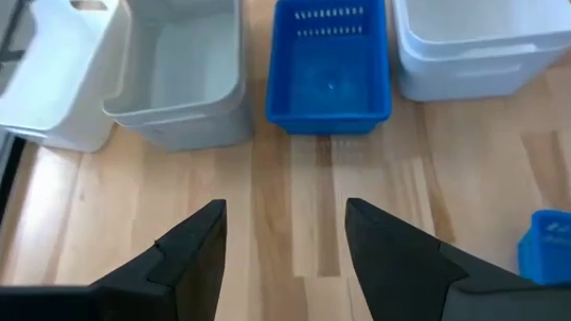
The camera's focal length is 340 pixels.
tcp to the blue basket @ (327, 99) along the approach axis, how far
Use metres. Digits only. 0.29
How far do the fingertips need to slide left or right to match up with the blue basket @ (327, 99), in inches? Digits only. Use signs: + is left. -3
